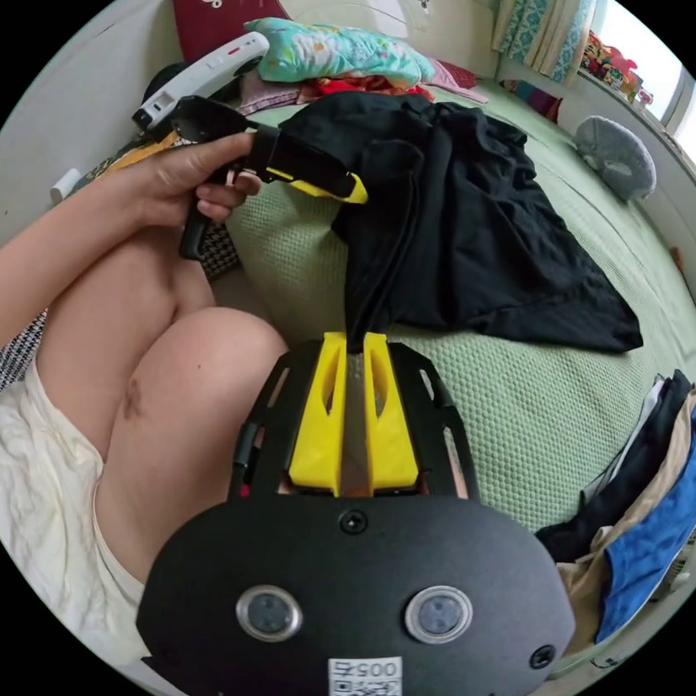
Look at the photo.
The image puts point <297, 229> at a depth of 246 mm.
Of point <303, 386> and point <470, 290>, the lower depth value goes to point <303, 386>.
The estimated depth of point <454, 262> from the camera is 194 mm.
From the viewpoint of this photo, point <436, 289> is 195 mm away.
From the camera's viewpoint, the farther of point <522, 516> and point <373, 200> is point <373, 200>.
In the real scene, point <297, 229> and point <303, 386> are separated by 222 mm, point to point.
